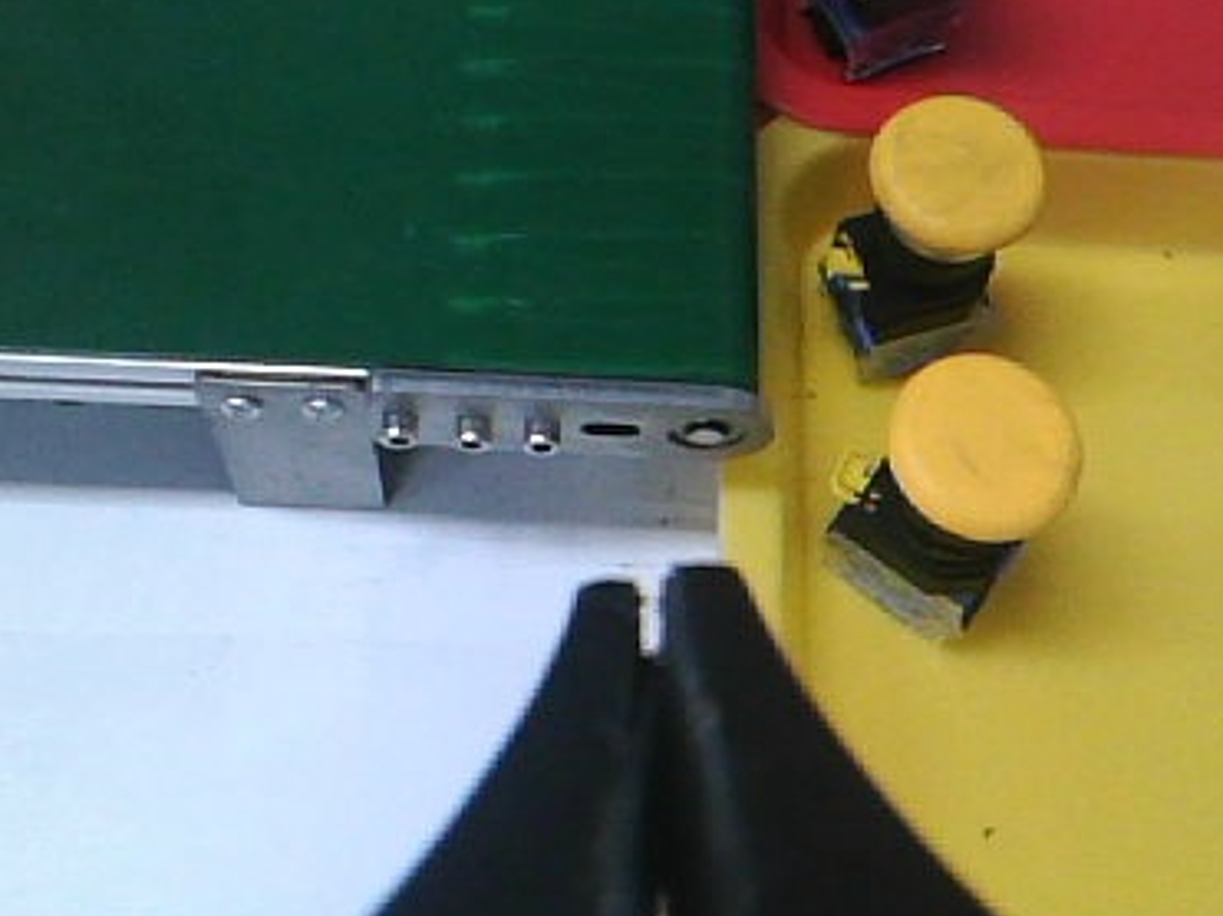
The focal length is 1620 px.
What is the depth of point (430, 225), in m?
0.333
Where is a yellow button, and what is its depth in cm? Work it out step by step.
Location: (984, 453)
Opposite edges: (893, 403), (1073, 493)
Apparent span = √((1073 − 893)² + (493 − 403)²) = 201 px
True span ≈ 3.7 cm
Distance from the camera = focal length × true span ÷ apparent span = 1620 × 3.7 ÷ 201 = 29.8 cm
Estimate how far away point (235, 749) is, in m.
0.349
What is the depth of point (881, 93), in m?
0.401
